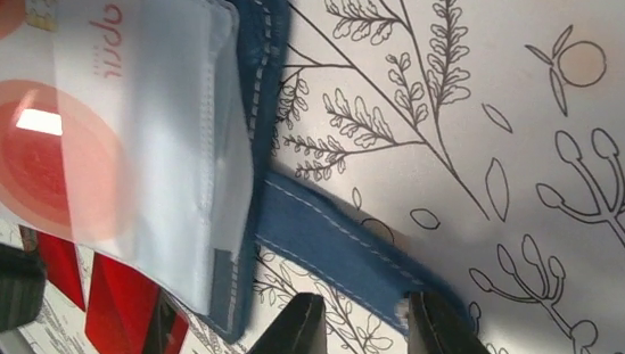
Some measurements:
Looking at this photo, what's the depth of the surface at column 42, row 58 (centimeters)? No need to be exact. 13 cm
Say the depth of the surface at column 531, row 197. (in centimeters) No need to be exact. 8 cm
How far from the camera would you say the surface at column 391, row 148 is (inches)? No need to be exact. 4 in
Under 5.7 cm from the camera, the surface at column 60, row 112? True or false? False
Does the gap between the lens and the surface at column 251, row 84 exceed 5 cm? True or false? True
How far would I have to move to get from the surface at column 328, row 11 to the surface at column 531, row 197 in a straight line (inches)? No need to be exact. 2 in
